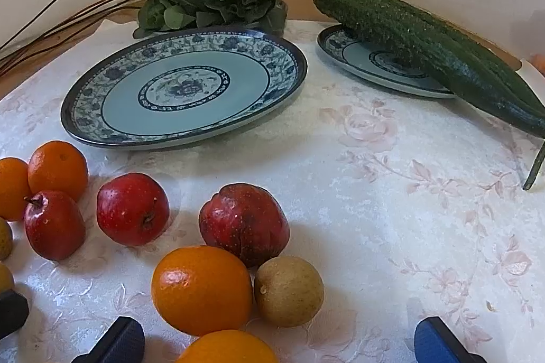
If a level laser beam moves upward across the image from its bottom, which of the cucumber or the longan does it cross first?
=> the longan
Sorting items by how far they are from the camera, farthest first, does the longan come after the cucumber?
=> yes
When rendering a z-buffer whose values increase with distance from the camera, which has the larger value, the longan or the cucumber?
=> the cucumber
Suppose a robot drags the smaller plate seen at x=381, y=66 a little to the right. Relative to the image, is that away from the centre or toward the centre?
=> away from the centre
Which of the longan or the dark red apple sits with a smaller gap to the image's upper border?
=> the dark red apple
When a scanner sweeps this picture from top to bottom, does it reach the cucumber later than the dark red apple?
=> no
